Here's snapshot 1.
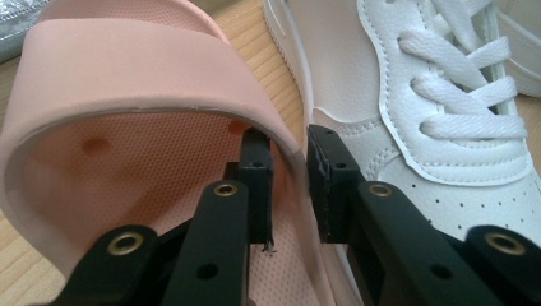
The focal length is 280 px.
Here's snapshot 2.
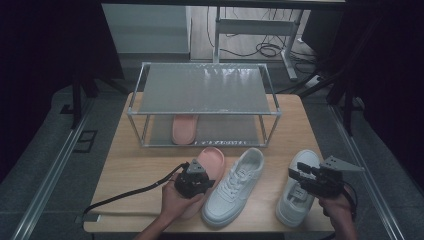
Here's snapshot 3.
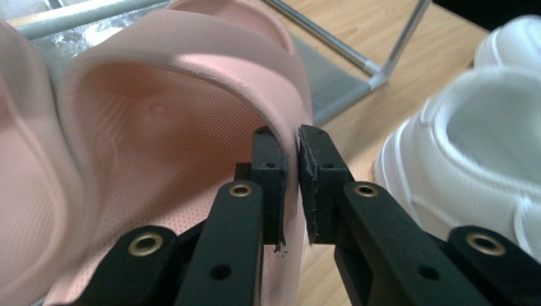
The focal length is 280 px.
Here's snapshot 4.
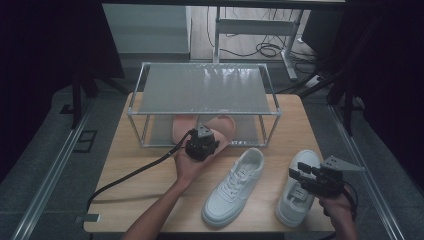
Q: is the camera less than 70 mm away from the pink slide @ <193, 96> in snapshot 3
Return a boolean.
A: False
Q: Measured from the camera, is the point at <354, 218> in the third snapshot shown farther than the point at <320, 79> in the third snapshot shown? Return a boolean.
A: False
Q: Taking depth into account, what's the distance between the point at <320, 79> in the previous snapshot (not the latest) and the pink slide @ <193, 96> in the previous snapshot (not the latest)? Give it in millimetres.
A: 155
